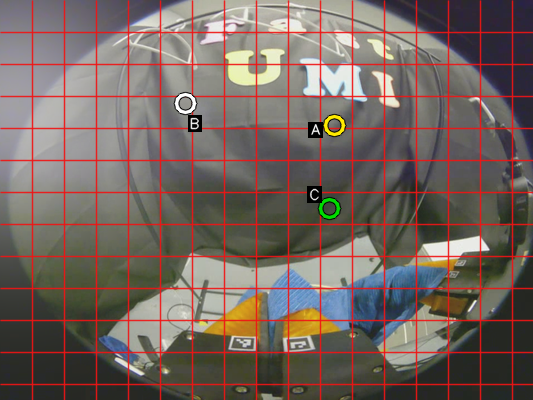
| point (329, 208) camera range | 103.1cm |
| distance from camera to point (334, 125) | 76.4cm |
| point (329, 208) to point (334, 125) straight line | 54.9cm |
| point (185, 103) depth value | 72.3cm |
